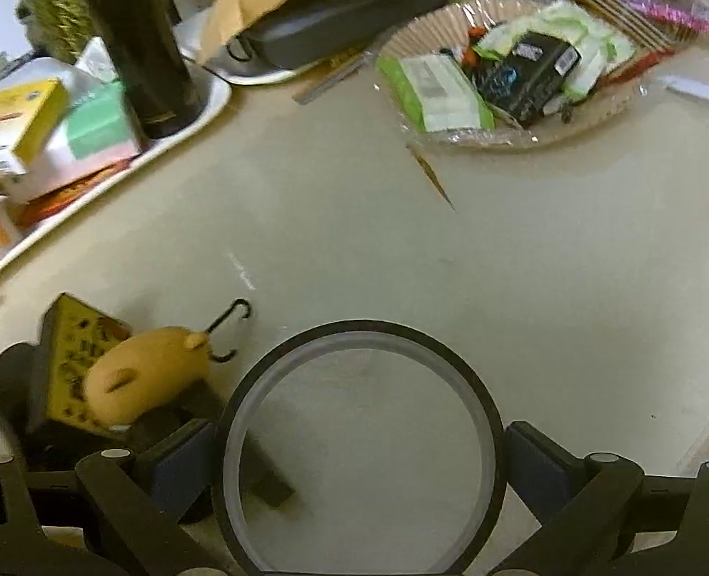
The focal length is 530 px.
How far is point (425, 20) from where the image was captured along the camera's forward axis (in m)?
0.467

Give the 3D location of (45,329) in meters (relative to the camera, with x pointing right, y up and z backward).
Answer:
(-0.177, -0.023, -0.270)

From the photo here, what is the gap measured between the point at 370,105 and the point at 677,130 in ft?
0.850

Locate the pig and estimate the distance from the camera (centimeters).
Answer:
[147,373], 23.9 centimeters

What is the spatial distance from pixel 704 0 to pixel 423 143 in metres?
0.347

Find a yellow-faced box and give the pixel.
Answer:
(76, 370)

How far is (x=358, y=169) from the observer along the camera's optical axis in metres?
0.389

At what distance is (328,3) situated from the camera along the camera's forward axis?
42.9cm

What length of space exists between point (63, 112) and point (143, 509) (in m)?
0.473

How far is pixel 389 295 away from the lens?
309 mm

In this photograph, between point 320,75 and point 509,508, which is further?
point 320,75

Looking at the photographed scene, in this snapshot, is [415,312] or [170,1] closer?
[415,312]

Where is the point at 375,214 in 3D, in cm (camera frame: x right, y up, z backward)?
(1.4, 4.9, -35.5)

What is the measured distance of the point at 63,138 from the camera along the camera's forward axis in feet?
1.351

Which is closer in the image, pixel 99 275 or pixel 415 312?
pixel 415 312

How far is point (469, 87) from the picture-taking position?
37.4 cm

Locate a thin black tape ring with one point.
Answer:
(361, 341)

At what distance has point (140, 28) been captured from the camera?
399 millimetres

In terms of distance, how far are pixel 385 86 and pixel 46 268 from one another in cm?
32.2

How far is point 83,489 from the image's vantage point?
0.074 meters
